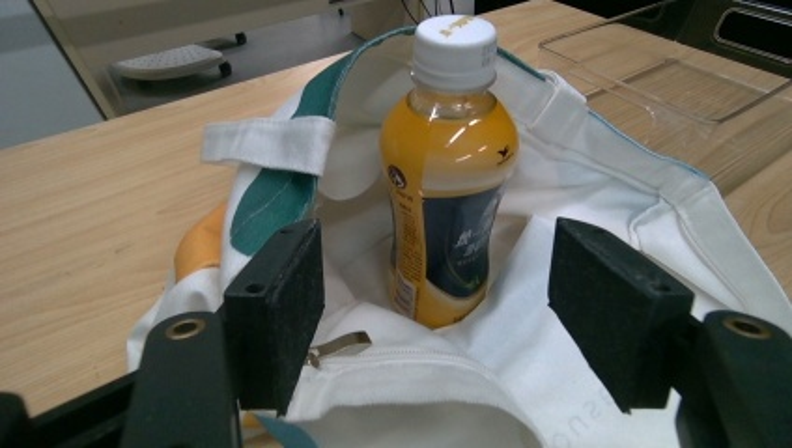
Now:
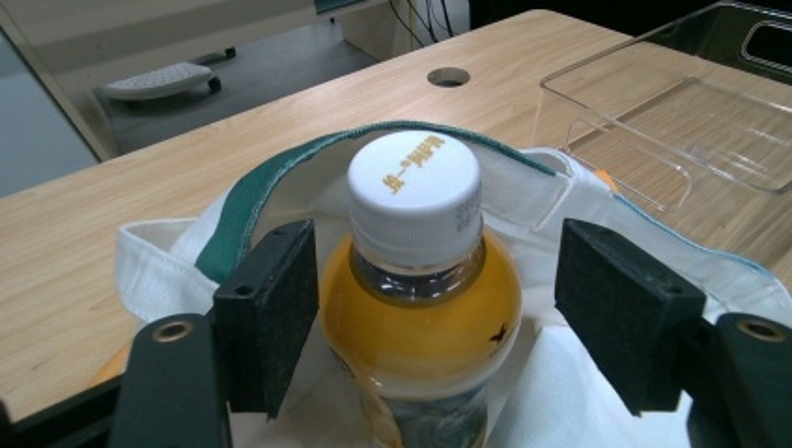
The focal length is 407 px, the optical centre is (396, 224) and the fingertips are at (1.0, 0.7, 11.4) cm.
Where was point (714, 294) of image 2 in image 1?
[666, 198]
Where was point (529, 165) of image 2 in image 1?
[527, 71]
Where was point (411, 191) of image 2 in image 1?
[455, 37]
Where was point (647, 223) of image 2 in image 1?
[614, 135]
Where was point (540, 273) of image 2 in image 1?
[532, 171]
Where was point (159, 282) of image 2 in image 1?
[262, 136]
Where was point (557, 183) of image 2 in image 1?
[547, 89]
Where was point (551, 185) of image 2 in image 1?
[543, 90]
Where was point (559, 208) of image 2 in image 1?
[547, 110]
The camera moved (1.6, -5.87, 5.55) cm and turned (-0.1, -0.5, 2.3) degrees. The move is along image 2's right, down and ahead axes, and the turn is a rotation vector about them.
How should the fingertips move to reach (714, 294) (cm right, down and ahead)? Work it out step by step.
Match in image 1: (666, 198)
Lens distortion: small
Corrected for the turn = (666, 198) rotated by (0.1, 0.5, -2.3) degrees = (670, 186)
Parallax in y = 186 − 294 = -108 px
Pixels from centre = 186 − 224 = -38 px
Depth = (focal length × move down − pixels from centre × move ahead) / parallax = (407 × (-5.87) − (-38) × 5.55) / (-108) = (-2389.09 − (-210.9)) / (-108) = -2178.19 / (-108) = 20.2 cm
Right of the camera ≈ 16.0 cm
Down from the camera ≈ 3.5 cm
From the fingertips = (right, down, depth) − fingertips = (16.0, 3.5, 20.2) − (1.0, 0.7, 11.4) = (15.0, 2.8, 8.8) cm
Would the fingertips close on that exact spot? no
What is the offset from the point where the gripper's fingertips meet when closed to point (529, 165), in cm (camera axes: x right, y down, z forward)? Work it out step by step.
Match in image 1: (527, 71)
Lens distortion: small
Corrected for the turn = (527, 71) rotated by (0.1, 0.5, -2.3) degrees = (525, 65)
Parallax in y = 65 − 165 = -100 px
Pixels from centre = 65 − 224 = -159 px
Depth = (focal length × move down − pixels from centre × move ahead) / parallax = (407 × (-5.87) − (-159) × 5.55) / (-100) = (-2389.09 − (-882.45)) / (-100) = -1506.64 / (-100) = 15.1 cm
Right of the camera = (x − centre x) × depth / focal length = (529 − 396) × 15.1 / 407 = 4.9 cm
Down from the camera = (y − centre y) × depth / focal length = (165 − 224) × 15.1 / 407 = -2.2 cm
From the fingertips = (right, down, depth) − fingertips = (4.9, -2.2, 15.1) − (1.0, 0.7, 11.4) = (3.9, -2.9, 3.7) cm
Would the fingertips close on that exact spot? no
